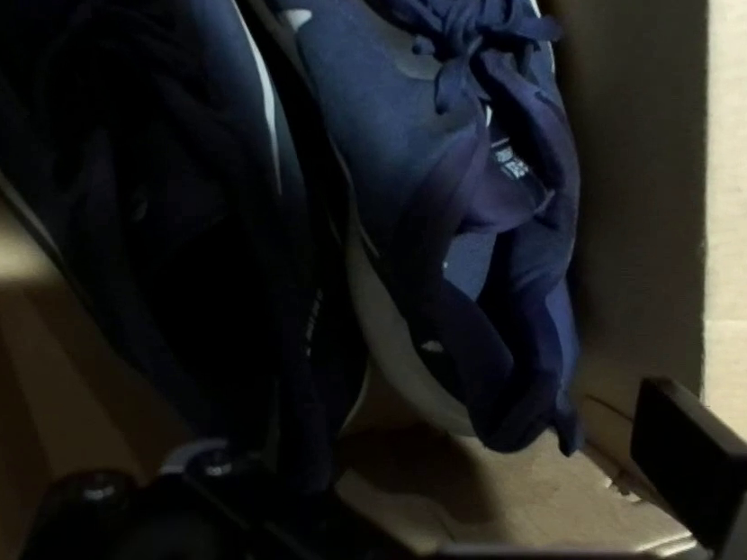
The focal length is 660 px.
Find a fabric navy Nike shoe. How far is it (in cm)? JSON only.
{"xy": [103, 97], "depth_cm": 16.0}
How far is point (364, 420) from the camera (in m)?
0.313
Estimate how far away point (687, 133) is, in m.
0.190
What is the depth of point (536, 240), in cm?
22.6
